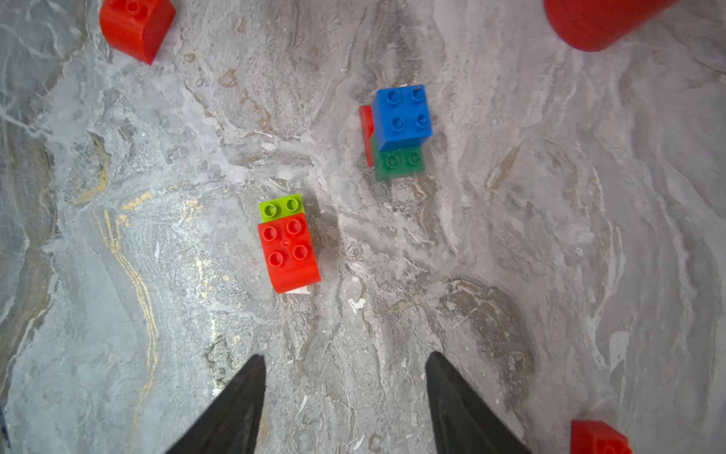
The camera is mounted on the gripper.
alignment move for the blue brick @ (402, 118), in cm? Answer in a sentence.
Go 3.2 centimeters to the right and 7.2 centimeters up.
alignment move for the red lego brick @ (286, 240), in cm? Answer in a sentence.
Go 4.3 centimeters to the left and 0.3 centimeters up.
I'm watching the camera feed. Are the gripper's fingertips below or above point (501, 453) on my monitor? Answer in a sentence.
The gripper's fingertips appear above point (501, 453) in the picture.
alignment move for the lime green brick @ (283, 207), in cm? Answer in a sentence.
Go 4.9 centimeters to the left and 1.6 centimeters up.
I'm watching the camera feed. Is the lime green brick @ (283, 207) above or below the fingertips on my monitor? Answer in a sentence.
In the frame, the lime green brick @ (283, 207) is above the fingertips.
